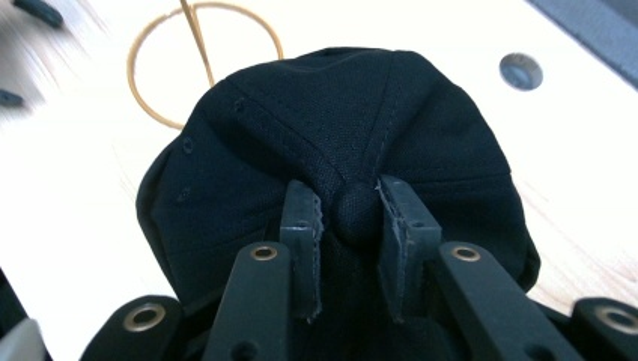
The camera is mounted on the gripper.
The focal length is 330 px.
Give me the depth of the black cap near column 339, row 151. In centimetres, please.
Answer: 10.5cm.
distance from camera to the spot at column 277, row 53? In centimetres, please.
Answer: 34.9cm.
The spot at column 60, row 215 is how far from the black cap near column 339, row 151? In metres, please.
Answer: 0.298m.
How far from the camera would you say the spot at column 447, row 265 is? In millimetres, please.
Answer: 67mm.
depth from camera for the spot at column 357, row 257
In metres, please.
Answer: 0.096m.
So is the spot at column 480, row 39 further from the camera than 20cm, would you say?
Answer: Yes.
